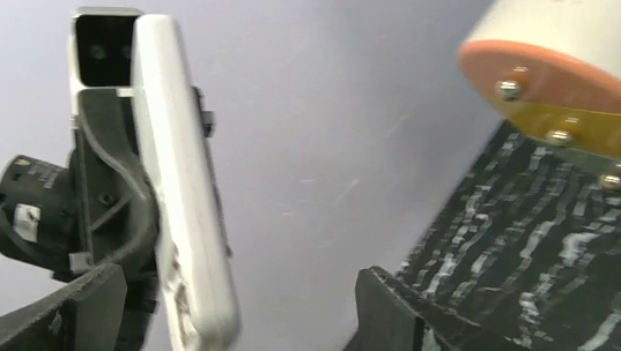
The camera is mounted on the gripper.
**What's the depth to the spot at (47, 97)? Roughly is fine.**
I'd estimate 66 cm.

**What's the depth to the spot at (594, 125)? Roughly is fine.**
I'd estimate 43 cm.

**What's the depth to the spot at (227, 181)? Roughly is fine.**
I'd estimate 74 cm.

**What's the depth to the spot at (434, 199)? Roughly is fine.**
I'd estimate 82 cm.

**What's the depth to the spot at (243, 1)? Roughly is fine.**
I'd estimate 70 cm.

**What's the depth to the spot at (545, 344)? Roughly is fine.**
I'd estimate 53 cm.

